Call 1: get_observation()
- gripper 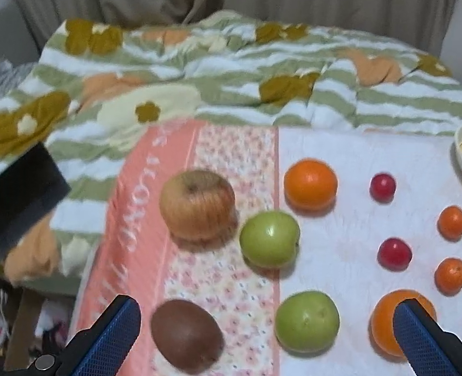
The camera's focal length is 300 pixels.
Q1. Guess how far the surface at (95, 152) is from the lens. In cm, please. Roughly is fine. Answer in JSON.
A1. {"result_cm": 71}

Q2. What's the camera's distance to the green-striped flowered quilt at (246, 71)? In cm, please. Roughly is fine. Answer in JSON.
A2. {"result_cm": 86}

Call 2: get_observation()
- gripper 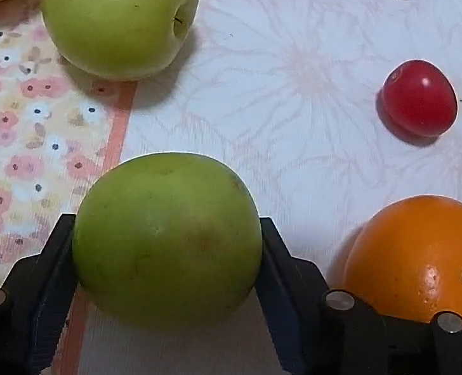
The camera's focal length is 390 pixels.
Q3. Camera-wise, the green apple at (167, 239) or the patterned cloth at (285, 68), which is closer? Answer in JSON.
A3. {"result": "green apple"}

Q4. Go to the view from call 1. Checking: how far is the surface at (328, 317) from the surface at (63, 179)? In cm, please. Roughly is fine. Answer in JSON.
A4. {"result_cm": 69}

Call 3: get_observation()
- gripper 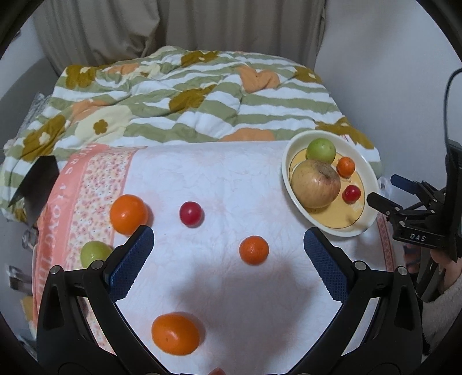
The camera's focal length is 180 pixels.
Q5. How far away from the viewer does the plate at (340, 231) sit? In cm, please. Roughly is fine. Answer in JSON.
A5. {"result_cm": 21}

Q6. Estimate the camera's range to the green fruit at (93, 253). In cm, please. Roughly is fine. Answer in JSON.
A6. {"result_cm": 16}

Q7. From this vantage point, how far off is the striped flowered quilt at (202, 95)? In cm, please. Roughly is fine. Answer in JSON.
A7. {"result_cm": 65}

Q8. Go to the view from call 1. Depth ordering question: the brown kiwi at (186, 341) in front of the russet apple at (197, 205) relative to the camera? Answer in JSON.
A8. {"result": true}

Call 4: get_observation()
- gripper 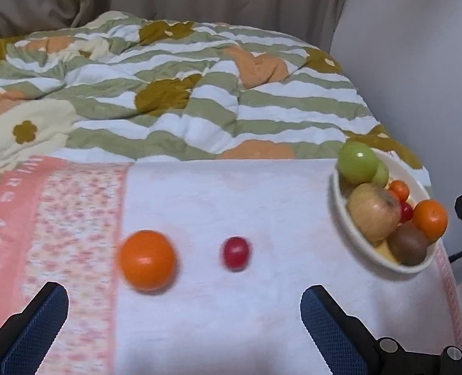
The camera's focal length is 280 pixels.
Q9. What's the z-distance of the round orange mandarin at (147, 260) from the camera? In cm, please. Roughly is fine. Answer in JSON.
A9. {"result_cm": 23}

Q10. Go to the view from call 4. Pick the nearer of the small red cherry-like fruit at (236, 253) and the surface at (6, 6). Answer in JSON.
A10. {"result": "small red cherry-like fruit at (236, 253)"}

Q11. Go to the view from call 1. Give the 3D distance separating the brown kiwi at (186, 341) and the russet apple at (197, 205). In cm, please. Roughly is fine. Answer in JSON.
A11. {"result_cm": 12}

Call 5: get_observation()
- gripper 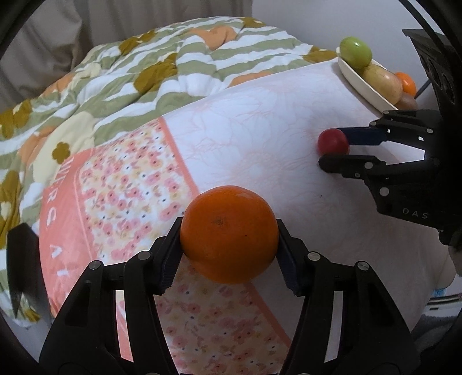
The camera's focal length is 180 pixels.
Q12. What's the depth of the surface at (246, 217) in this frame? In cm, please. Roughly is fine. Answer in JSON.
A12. {"result_cm": 8}

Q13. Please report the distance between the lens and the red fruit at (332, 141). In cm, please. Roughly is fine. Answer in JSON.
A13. {"result_cm": 13}

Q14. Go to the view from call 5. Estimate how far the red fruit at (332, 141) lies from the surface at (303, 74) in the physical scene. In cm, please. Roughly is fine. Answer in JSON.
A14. {"result_cm": 15}

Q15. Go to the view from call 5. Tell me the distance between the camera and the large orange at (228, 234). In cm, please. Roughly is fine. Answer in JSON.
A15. {"result_cm": 8}

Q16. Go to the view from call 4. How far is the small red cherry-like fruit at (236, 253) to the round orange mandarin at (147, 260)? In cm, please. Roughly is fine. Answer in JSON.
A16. {"result_cm": 9}

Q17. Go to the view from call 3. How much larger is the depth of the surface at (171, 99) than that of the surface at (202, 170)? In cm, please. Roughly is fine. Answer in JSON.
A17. {"result_cm": 36}

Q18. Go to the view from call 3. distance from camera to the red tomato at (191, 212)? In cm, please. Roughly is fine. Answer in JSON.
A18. {"result_cm": 22}

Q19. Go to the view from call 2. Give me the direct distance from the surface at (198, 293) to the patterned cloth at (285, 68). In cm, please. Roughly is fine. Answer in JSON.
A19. {"result_cm": 10}

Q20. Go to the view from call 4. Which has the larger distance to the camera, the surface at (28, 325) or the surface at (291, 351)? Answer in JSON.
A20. {"result": "surface at (291, 351)"}

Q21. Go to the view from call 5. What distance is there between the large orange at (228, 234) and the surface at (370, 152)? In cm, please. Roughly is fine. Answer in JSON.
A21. {"result_cm": 19}

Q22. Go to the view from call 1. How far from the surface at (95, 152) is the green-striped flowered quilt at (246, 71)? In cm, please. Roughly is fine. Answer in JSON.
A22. {"result_cm": 49}

